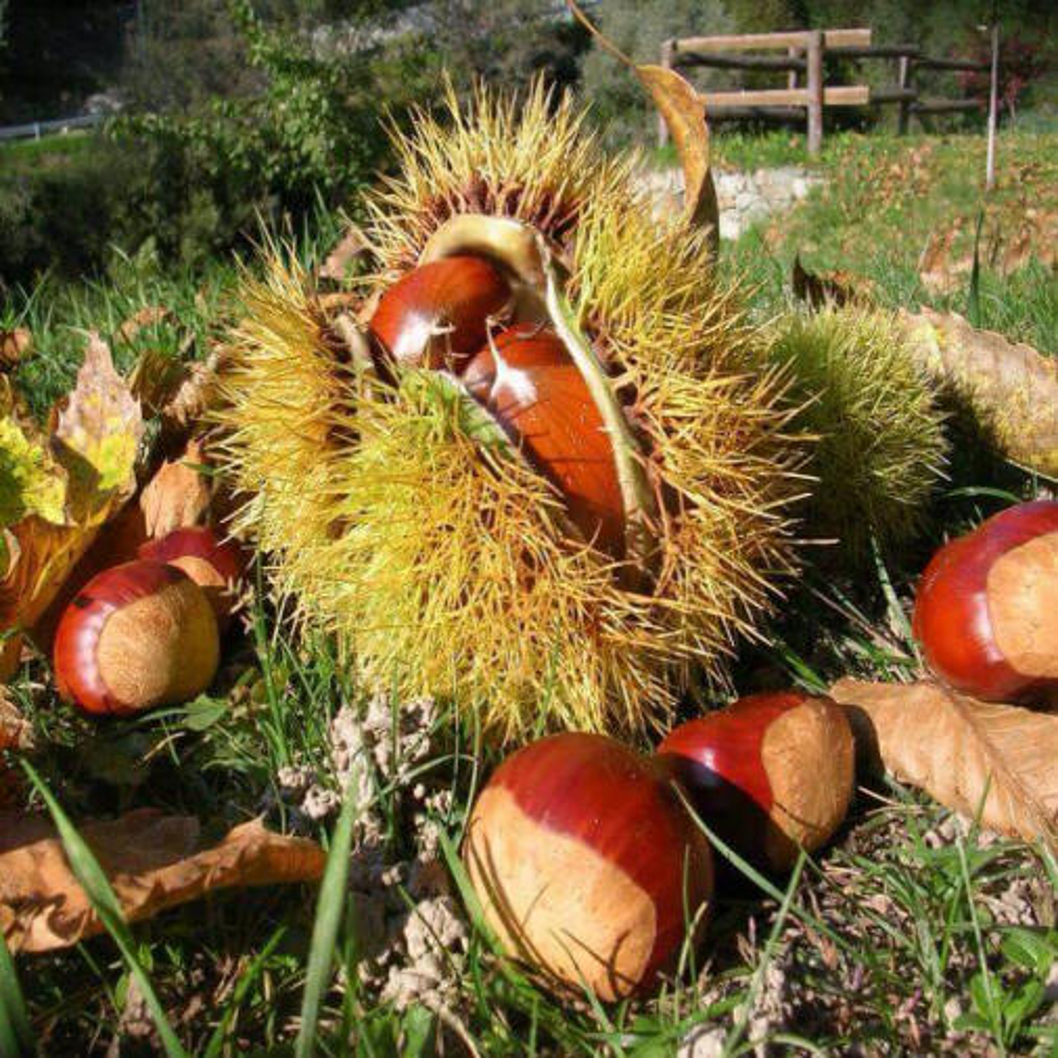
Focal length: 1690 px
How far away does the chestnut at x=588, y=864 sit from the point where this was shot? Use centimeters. 21.8 cm
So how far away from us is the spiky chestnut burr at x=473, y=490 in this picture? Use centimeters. 24.7 cm
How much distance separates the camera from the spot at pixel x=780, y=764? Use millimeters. 243 mm
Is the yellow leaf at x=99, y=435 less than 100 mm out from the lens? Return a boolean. False
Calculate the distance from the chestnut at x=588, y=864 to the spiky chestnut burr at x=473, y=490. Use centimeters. 5.9 cm
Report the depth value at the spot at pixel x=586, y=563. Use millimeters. 249 mm
